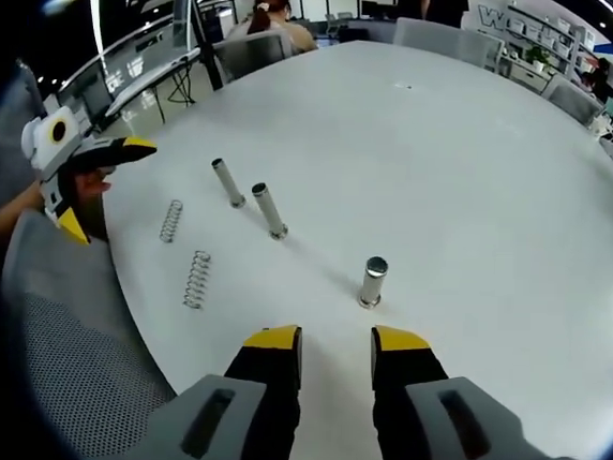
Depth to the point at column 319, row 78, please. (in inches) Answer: 17.8 inches
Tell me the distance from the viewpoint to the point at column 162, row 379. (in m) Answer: 0.139 metres
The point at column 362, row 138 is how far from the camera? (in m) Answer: 0.274 metres
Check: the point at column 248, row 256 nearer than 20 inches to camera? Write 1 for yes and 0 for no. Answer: 1
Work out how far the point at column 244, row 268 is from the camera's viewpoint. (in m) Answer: 0.191 metres
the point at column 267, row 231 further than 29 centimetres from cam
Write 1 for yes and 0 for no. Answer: 0
